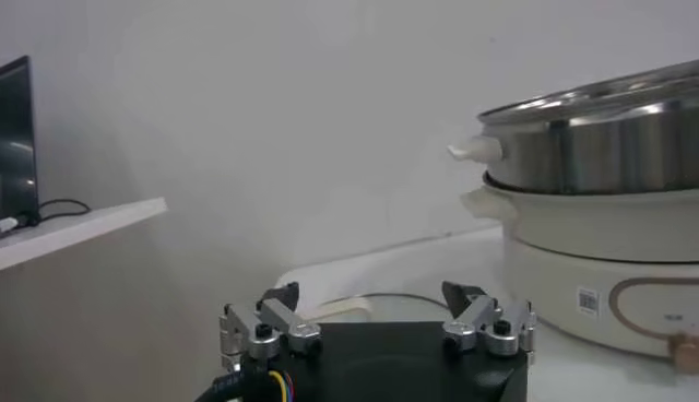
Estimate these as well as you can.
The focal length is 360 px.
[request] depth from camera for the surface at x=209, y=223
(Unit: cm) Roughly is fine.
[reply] Roughly 71 centimetres.
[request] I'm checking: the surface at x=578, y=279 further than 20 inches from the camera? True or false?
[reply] False.
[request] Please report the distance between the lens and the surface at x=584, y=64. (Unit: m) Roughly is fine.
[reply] Roughly 0.61 metres.
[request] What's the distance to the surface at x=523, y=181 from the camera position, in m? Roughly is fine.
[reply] Roughly 0.34 metres.
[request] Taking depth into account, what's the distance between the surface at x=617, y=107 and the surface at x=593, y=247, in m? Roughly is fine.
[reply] Roughly 0.11 metres.
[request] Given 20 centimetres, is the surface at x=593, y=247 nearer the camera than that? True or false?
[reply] False.
